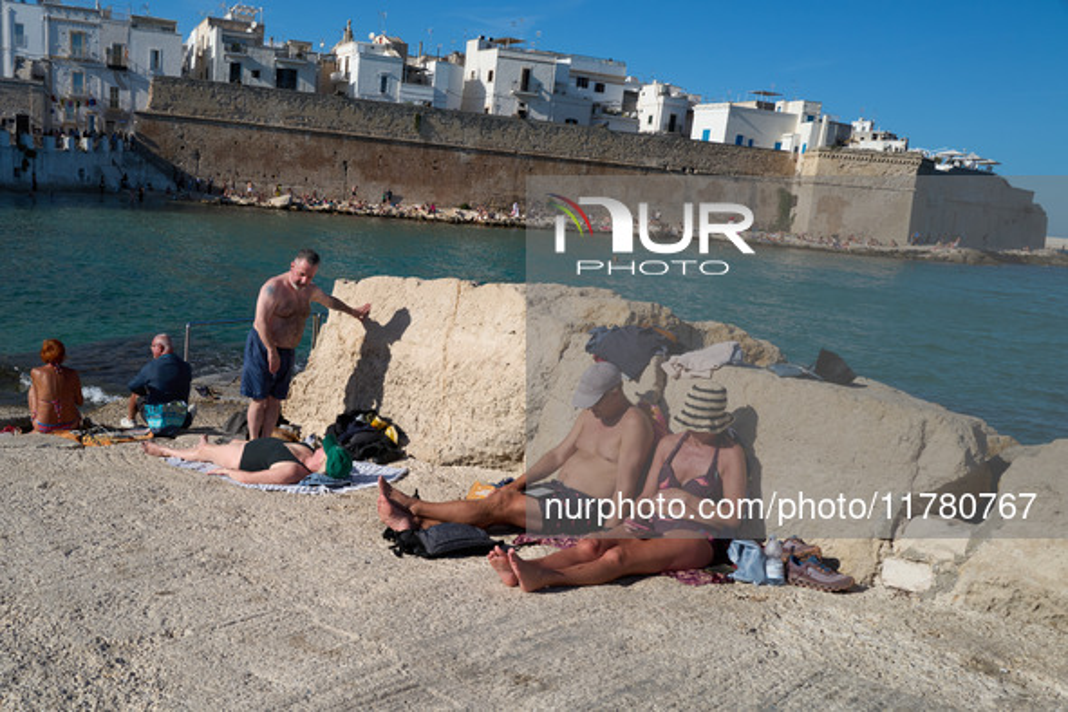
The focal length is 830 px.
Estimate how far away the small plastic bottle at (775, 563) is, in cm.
381.2
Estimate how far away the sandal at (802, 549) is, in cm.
390.8
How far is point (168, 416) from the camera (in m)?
6.176
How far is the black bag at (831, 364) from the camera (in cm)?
507.8
